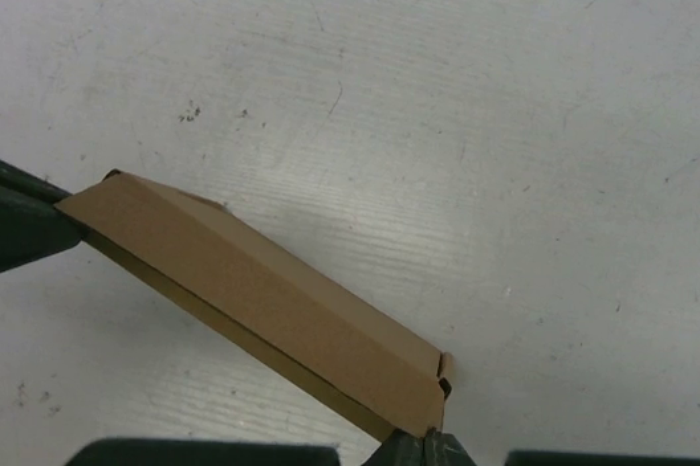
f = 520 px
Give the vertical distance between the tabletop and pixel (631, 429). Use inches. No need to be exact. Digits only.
0
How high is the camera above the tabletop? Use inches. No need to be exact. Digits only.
10
